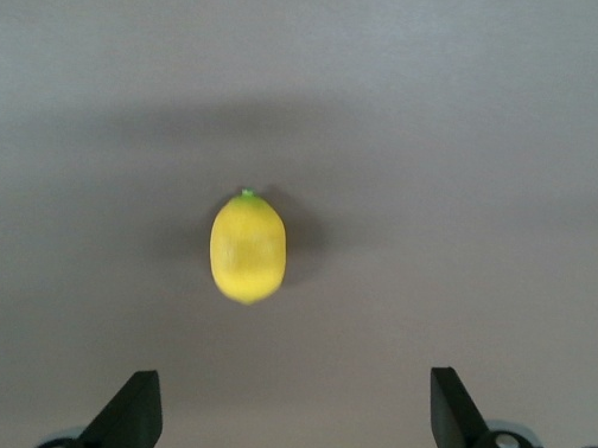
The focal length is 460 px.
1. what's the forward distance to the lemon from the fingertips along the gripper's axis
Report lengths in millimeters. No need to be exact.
Still 195 mm.
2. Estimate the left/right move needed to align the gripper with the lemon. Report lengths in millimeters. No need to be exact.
From here, 48 mm left.
